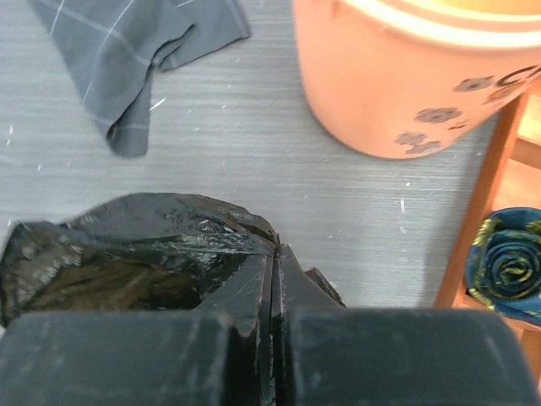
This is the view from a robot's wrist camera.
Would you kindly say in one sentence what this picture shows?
The picture shows a dark gripper touching a black plastic bag on a grey surface, with a grey cloth, an orange container and part of a wooden tray or box around it.

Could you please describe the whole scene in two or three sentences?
A dark gripper is at the bottom of the view, with its tips meeting at a crumpled black plastic bag on a grey, wood-grain surface. A grey cloth with pale lines lies at the upper left, and an orange bucket-like container with flower designs stands at the upper right. Along the right edge is part of an orange-brown wooden tray or box holding something dark blue and coiled or folded.

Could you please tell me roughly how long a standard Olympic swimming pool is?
A standard Olympic swimming pool is 50 metres long.

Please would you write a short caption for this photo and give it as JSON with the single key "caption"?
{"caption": "A gripper at a crumpled black plastic bag on a grey surface, near an orange container and a grey cloth"}

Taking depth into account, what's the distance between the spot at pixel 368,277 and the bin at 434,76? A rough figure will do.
roughly 225 mm

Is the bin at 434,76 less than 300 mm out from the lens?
yes

